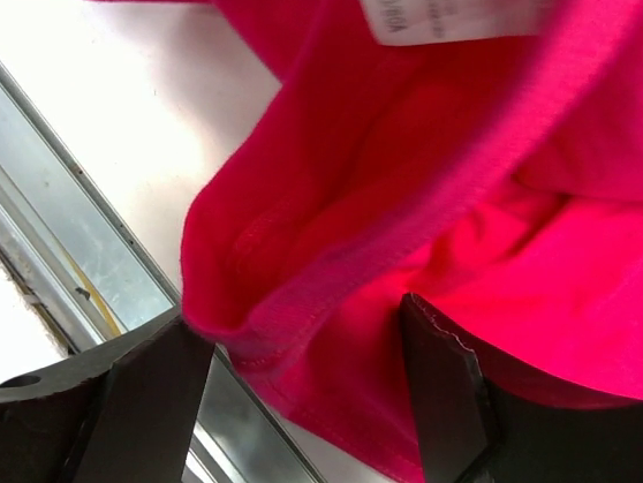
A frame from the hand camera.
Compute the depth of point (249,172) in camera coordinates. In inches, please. 4.4 in.
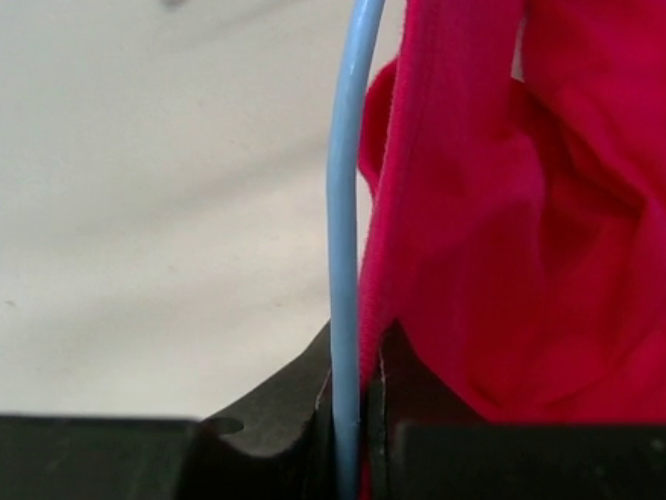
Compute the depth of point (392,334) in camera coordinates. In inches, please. 4.7 in.
